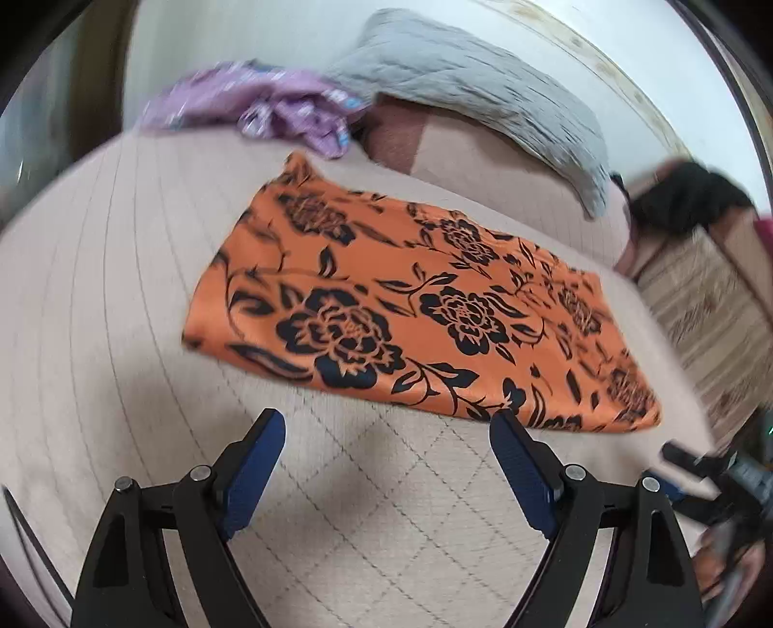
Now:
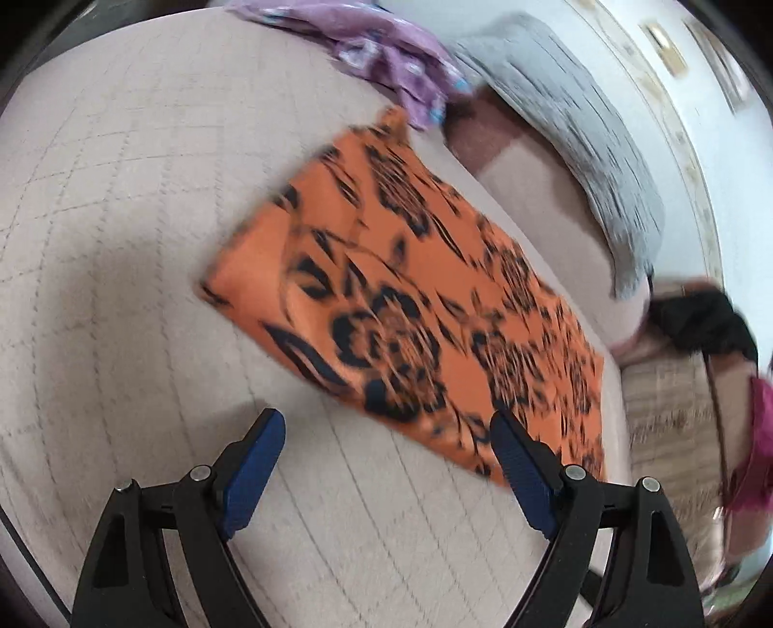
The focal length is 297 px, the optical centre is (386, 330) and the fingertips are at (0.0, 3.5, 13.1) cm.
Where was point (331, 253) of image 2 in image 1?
[263, 282]
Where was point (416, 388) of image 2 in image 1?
[368, 357]
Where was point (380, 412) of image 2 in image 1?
[339, 385]
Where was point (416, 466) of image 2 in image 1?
[405, 427]
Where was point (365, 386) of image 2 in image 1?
[319, 367]
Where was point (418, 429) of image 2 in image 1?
[379, 389]
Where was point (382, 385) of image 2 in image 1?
[335, 363]
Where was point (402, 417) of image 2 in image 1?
[359, 383]
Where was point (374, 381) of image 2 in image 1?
[326, 362]
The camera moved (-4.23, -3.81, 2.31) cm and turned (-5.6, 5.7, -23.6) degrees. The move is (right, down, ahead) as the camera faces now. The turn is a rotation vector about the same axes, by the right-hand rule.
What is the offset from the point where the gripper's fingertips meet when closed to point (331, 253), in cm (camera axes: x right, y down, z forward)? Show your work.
Match in image 1: (263, 282)
Lens distortion: too large to triangulate
Depth by eye ≈ 13.7 cm
Right of the camera ≈ -2.6 cm
Down from the camera ≈ -3.7 cm
Offset = (right, down, depth) - fingertips = (-2.6, -3.7, 13.7) - (0.0, 3.5, 13.1) = (-2.6, -7.2, 0.6) cm
Between the fingers? no
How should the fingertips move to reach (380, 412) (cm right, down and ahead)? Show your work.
Match in image 1: (339, 385)
Lens distortion: small
Corrected for the turn = (339, 385) rotated by (5.6, -5.7, 23.6) degrees = (297, 327)
Shift in y = 327 - 412 = -85 px
Pixels from centre = 327 - 330 = -3 px
Depth = (focal length × move down - pixels from centre × move ahead) / shift = (297 × (-3.81) - (-3) × 2.31) / (-85) = (-1131.57 - (-6.93)) / (-85) = -1124.64 / (-85) = 13.2 cm
Right of the camera = (x - centre x) × depth / focal length = (380 - 386) × 13.2 / 297 = -0.3 cm
Down from the camera = (y - centre y) × depth / focal length = (412 - 330) × 13.2 / 297 = 3.6 cm
Offset = (right, down, depth) - fingertips = (-0.3, 3.6, 13.2) - (0.0, 3.5, 13.1) = (-0.3, 0.1, 0.1) cm
Between the fingers? yes
